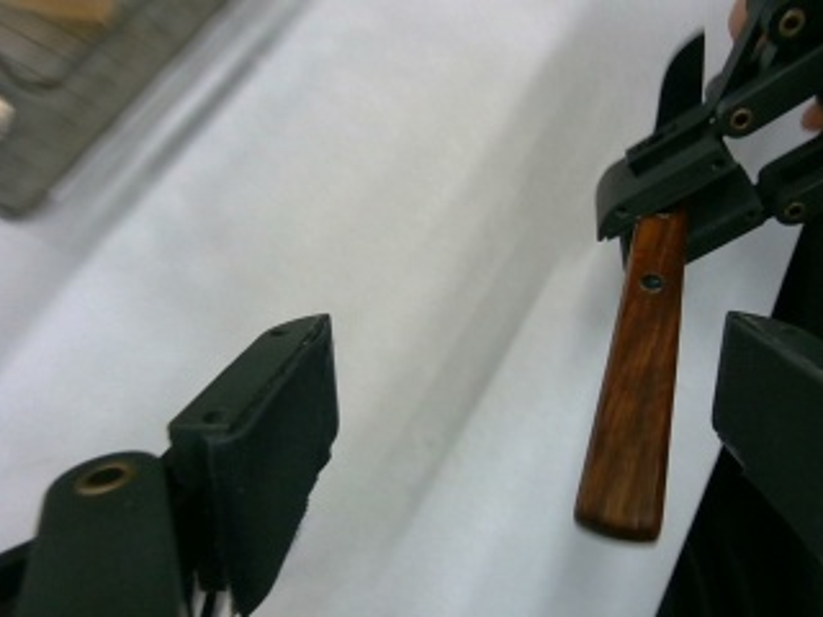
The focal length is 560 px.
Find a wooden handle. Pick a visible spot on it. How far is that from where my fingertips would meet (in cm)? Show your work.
Where the fingertips would meet: pixel (530, 346), depth ≈ 11.4 cm
Wooden handle: pixel (621, 492), depth ≈ 11.0 cm
Ahead = object depth - fingertip depth = 11.0 - 11.4 = -0.4 cm
Right of the fingertips ≈ 1.8 cm
Down from the fingertips ≈ 2.9 cm
Total distance = √(ahead² + right² + down²) = √((-0.4)² + 1.8² + 2.9²) = 3.4 cm
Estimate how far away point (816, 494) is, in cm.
7.7
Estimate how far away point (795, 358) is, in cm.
8.1
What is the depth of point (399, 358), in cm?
19.0
